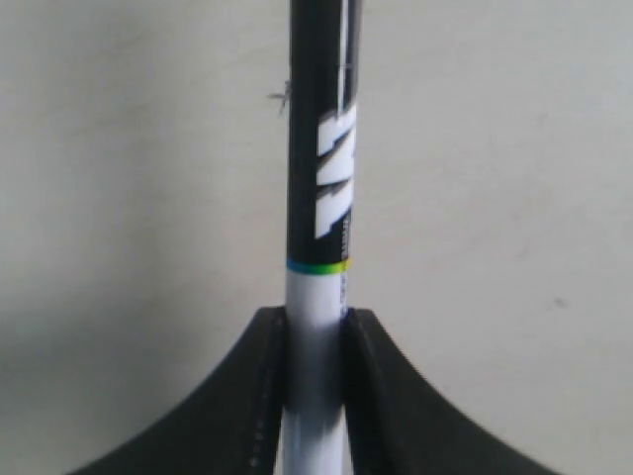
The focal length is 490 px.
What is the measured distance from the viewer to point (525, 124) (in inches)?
5.44

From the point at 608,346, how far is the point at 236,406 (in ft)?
0.429

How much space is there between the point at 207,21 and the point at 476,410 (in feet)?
0.459

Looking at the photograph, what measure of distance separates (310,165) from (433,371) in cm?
9.0

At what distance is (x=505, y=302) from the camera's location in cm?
14.8

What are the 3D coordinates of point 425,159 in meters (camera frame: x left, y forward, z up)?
(-0.032, 0.139, 0.016)

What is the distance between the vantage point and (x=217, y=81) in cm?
13.1

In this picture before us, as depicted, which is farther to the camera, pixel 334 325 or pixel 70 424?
pixel 70 424

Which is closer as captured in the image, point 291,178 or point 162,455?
point 162,455

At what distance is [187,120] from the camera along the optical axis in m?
0.133

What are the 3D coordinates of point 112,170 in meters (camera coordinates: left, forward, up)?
(0.055, 0.134, 0.012)

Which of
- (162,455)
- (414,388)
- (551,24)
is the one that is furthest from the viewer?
(551,24)

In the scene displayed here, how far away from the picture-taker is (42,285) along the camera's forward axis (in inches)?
5.47

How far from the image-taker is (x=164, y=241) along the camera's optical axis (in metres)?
0.139

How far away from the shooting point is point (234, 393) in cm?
7.9

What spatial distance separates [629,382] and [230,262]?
0.432 ft

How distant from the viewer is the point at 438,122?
13.7 cm

